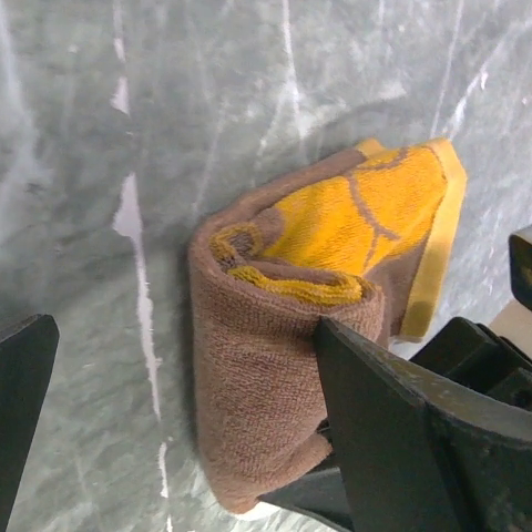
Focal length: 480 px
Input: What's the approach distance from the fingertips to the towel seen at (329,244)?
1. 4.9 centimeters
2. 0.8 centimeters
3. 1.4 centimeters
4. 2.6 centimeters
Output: 1. 4.9 centimeters
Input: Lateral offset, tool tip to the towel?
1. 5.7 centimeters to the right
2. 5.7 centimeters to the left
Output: 1. 5.7 centimeters to the right
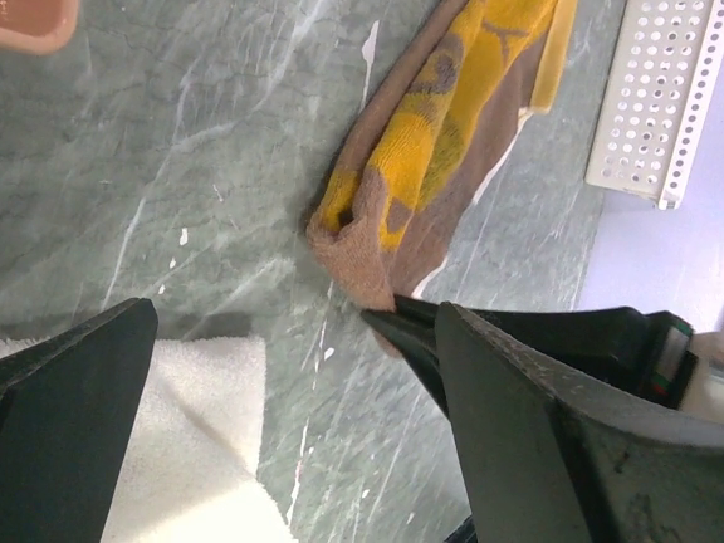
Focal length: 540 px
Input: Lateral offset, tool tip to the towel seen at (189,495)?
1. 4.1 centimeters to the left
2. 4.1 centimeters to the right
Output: 1. 4.1 centimeters to the left
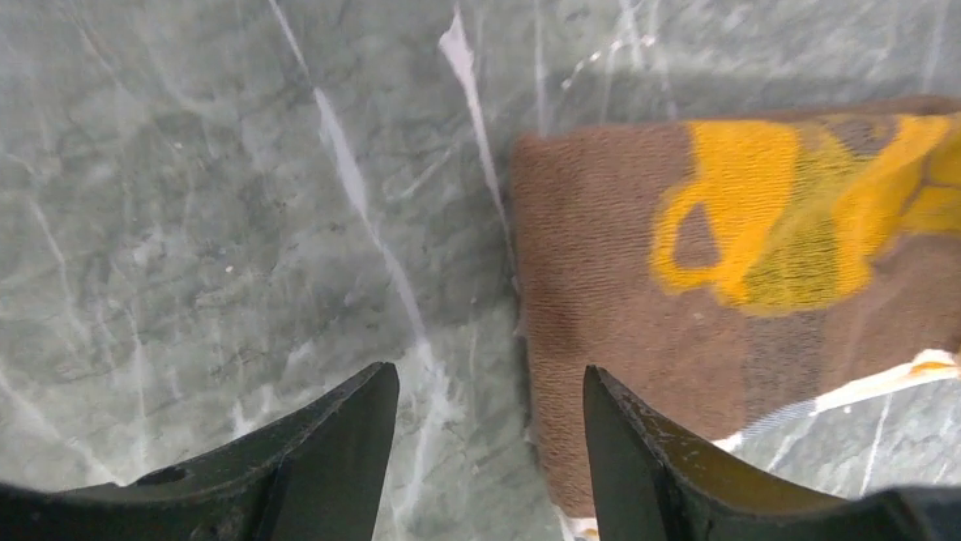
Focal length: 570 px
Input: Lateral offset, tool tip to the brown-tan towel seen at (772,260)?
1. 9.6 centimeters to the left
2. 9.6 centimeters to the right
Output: 2. 9.6 centimeters to the right
